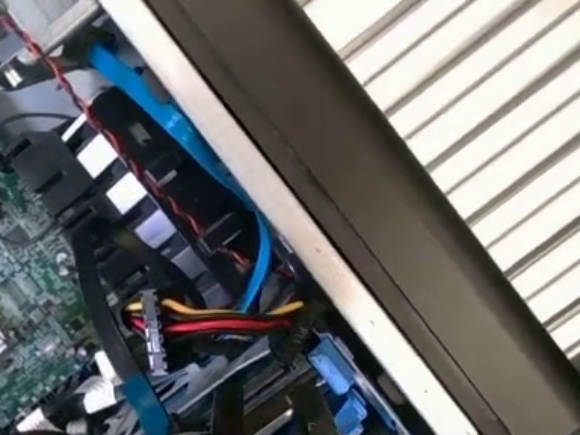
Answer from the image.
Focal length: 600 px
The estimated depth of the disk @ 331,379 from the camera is 20.0 cm.
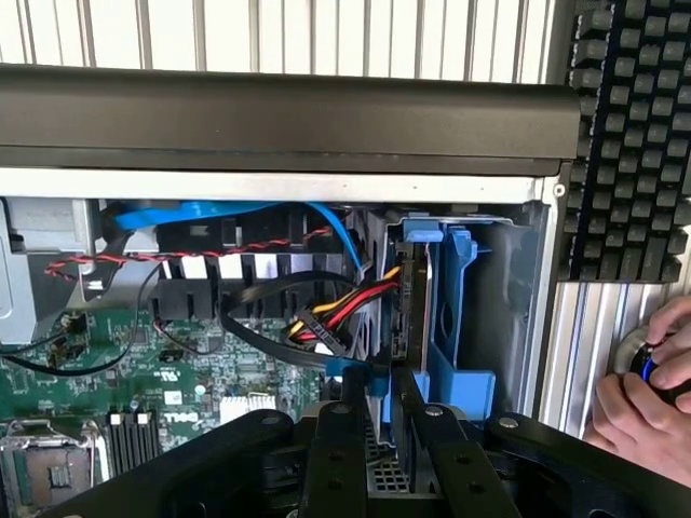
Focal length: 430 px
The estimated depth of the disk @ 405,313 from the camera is 20.2 cm.
